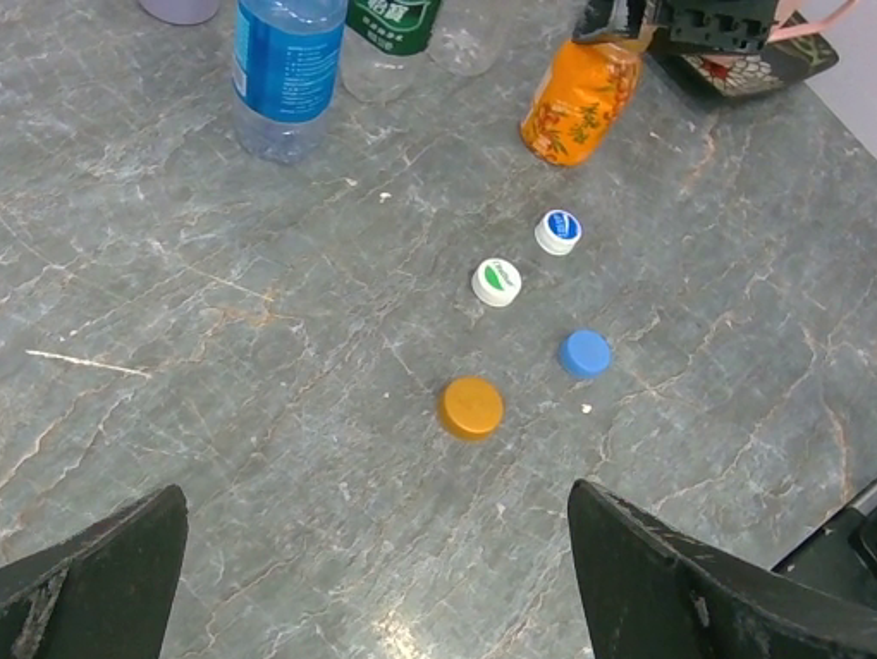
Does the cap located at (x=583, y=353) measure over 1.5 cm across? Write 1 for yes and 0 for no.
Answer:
1
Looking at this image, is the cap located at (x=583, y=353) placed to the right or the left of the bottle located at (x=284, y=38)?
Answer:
right
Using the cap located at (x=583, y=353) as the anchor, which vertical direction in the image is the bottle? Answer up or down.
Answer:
up
